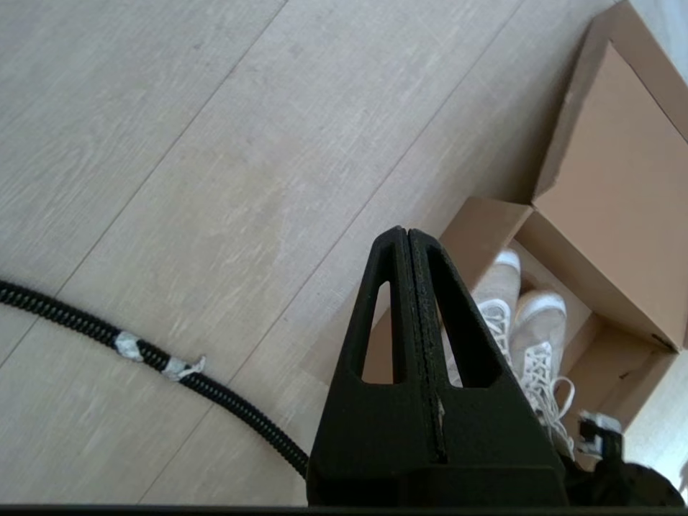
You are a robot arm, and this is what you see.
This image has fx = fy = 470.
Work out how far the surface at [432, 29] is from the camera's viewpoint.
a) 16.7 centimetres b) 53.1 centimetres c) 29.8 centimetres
b
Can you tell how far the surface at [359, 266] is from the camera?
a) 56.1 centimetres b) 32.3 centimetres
a
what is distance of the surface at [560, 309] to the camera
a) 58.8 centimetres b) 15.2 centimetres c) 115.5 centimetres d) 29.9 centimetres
a
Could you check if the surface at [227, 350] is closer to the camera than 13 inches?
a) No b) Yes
a
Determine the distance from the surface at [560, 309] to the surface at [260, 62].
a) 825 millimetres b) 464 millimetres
b
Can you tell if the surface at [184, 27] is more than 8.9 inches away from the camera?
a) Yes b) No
a
